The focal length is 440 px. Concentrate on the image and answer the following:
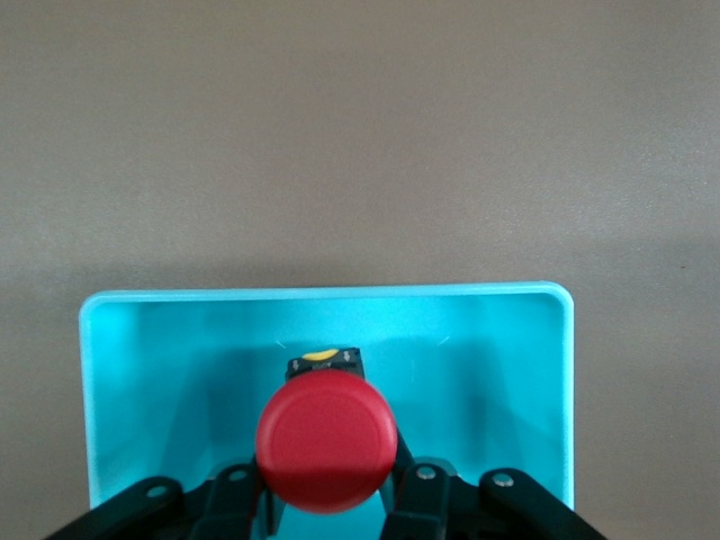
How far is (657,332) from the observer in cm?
19.3

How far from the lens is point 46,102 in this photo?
19.4 centimetres

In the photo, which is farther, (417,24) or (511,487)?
(417,24)

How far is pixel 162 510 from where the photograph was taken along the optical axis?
0.103 meters

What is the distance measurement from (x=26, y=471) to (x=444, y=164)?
0.239 meters

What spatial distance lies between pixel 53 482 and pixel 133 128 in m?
0.167

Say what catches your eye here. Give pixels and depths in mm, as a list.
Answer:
- blue tray [495,338]: 182 mm
- red button [325,449]: 117 mm

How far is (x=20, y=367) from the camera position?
200 mm

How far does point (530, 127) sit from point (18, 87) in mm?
229

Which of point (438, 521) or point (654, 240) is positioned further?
point (654, 240)

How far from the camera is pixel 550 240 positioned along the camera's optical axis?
0.632ft

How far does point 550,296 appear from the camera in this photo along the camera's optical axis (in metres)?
0.126

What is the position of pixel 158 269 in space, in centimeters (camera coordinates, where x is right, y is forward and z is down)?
(-9.3, 19.6, -0.2)

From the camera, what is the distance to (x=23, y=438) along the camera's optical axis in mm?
201

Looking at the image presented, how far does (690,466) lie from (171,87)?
0.289 meters

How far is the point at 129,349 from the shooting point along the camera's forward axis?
14.3cm

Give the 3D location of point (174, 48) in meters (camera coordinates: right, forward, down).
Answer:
(-0.084, 0.192, -0.100)

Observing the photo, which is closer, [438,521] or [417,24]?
[438,521]
